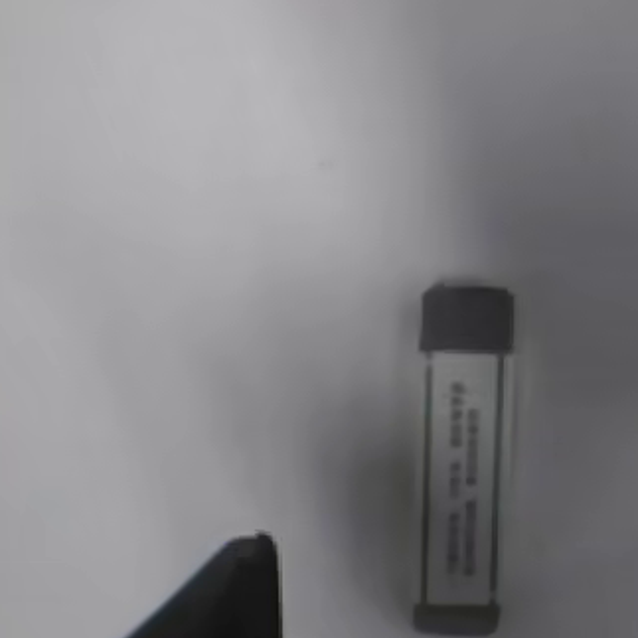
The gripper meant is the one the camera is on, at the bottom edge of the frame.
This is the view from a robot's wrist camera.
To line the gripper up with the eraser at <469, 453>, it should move 0.1 cm right and 0.1 cm up.
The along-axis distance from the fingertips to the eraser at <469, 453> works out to 4.7 cm.
